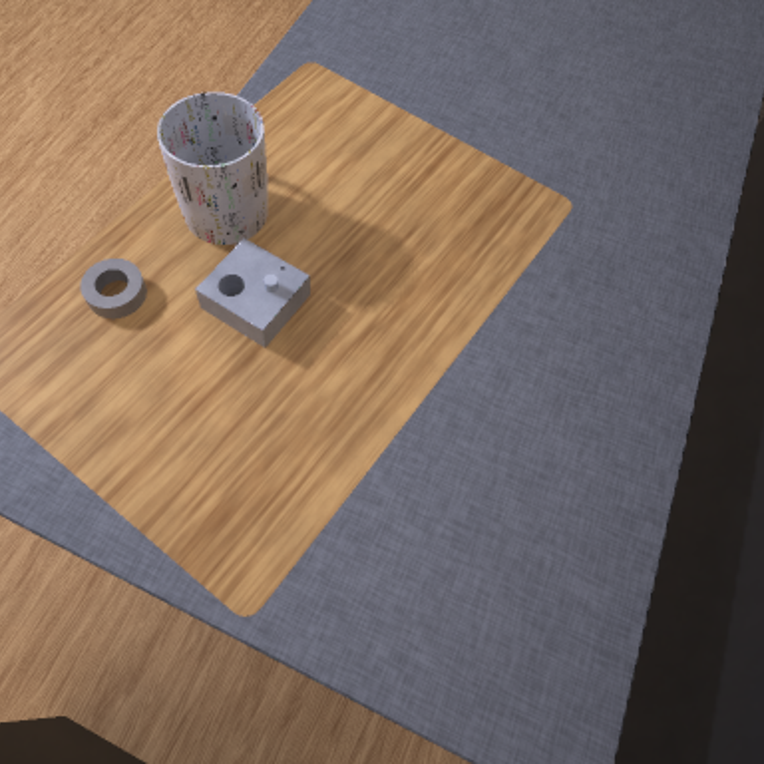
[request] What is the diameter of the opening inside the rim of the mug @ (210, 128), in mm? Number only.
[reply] 92
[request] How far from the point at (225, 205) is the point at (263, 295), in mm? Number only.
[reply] 95
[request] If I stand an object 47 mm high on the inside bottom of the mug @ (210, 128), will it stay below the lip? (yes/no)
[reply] yes
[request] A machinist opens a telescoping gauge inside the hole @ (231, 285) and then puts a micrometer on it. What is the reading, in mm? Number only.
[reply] 25
